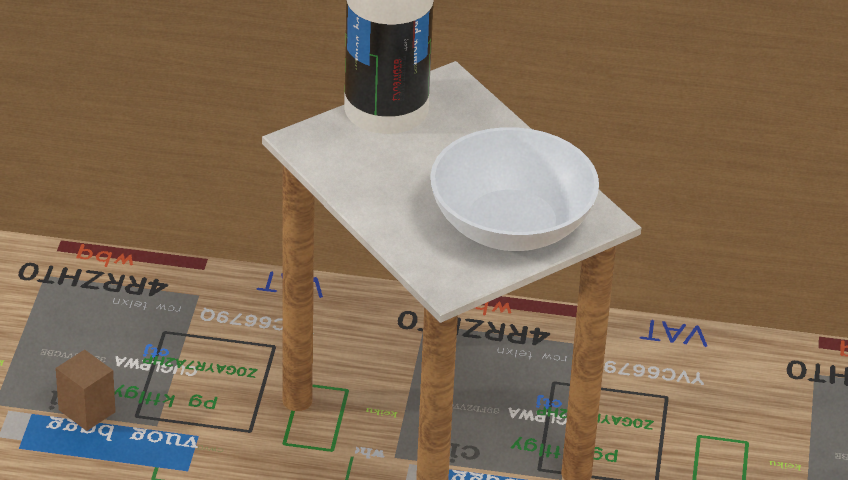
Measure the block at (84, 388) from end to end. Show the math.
True size ≈ 5.1 cm
Endpoints: (66, 361), (104, 418)
Size in pixels = √((104 − 66)² + (418 − 361)²) = 69 px
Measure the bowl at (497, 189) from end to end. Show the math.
True size ≈ 10.8 cm
Endpoints: (432, 189), (598, 189)
Size in pixels = 598 − 432 = 166 px
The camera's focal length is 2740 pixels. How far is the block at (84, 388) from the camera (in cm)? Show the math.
Distance = focal length × true size ÷ size in pixels = 2740 × 5.1 ÷ 69 = 202.5 cm
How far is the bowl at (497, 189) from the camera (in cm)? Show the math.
Distance = focal length × true size ÷ size in pixels = 2740 × 10.8 ÷ 166 = 178.3 cm
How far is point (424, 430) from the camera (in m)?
1.826
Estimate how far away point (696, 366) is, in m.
2.057
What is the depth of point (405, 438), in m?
1.989
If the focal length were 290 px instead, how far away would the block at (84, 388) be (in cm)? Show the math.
Distance = focal length × true size ÷ size in pixels = 290 × 5.1 ÷ 69 = 21.4 cm
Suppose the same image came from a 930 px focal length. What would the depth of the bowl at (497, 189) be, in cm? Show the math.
Distance = focal length × true size ÷ size in pixels = 930 × 10.8 ÷ 166 = 60.5 cm
